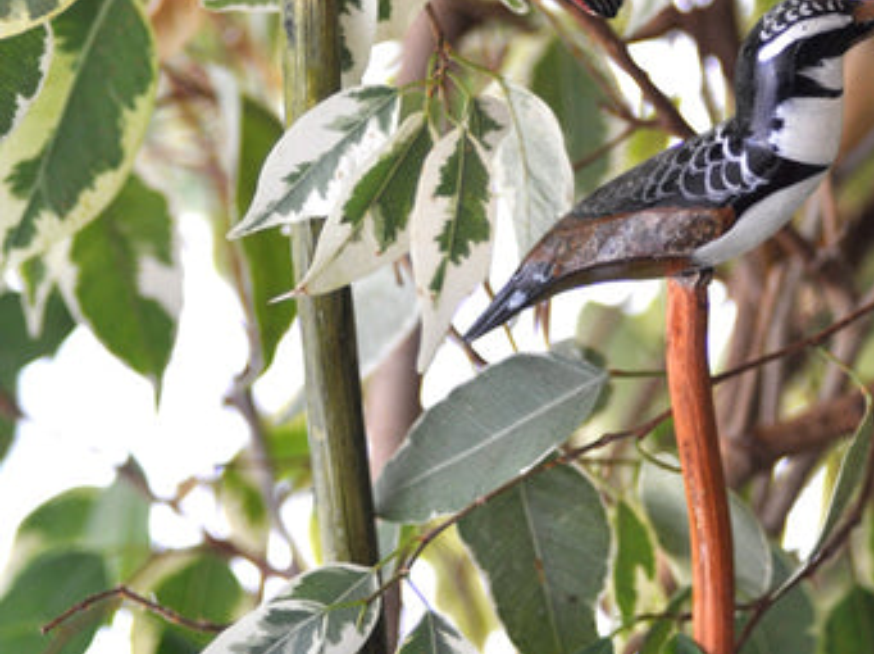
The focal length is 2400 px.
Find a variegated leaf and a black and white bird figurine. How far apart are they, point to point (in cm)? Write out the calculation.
Variegated leaf: at (454, 219), depth ≈ 46.3 cm
Black and white bird figurine: at (726, 157), depth ≈ 45.3 cm
Offset across the image ≈ 5.3 cm
Depth offset = 46.3 − 45.3 = 1.0 cm
Total distance = √(offset across the image² + depth offset²) = √(5.3² + 1.0²) = 5.4 cm
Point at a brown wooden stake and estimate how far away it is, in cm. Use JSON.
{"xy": [698, 468], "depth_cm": 46.0}
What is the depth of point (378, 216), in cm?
46.3
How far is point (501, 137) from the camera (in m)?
0.481
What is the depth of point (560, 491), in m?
0.517
